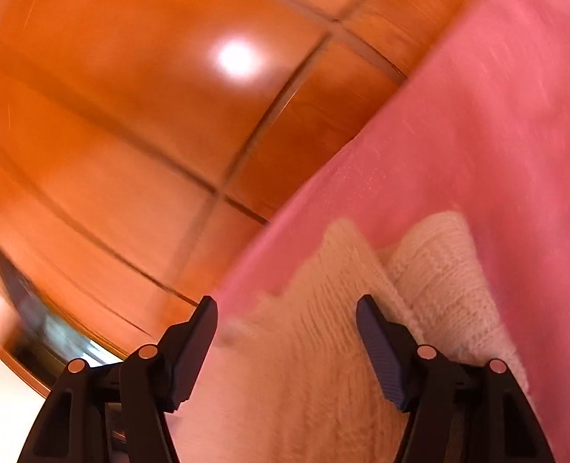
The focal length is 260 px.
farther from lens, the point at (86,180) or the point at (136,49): the point at (86,180)
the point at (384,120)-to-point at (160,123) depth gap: 12.2 centimeters
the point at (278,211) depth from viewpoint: 53.5 centimeters
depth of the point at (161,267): 65.7 centimeters
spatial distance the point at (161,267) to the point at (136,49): 53.9 centimeters
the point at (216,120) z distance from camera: 43.5 centimeters
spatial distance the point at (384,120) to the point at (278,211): 28.4 centimeters
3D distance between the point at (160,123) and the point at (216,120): 11.7 centimeters
